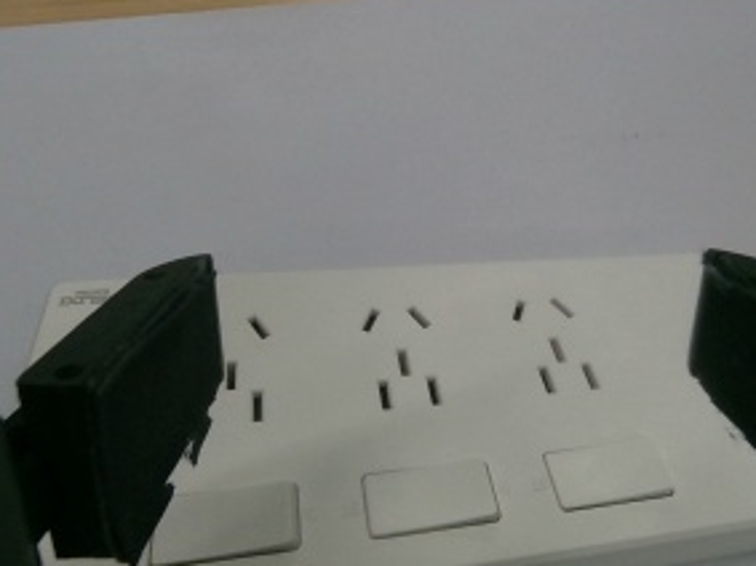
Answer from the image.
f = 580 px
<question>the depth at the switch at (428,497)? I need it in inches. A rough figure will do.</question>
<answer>approx. 5 in</answer>
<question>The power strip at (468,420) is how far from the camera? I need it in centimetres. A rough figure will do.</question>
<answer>approx. 14 cm</answer>
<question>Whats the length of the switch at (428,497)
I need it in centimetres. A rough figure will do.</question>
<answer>approx. 3 cm</answer>
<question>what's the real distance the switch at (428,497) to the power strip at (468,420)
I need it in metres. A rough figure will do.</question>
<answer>approx. 0.02 m</answer>
